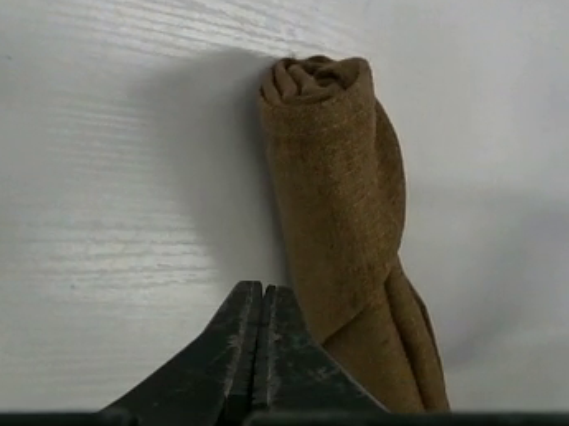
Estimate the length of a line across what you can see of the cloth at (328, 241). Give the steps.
Real size ~ 5.3 cm
Edge pixels: (285, 250), (404, 227)
Size in pixels = sqrt((404 - 285)**2 + (250 - 227)**2) = 121 px
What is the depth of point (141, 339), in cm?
25.2
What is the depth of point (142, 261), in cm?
24.4
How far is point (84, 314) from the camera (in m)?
0.236
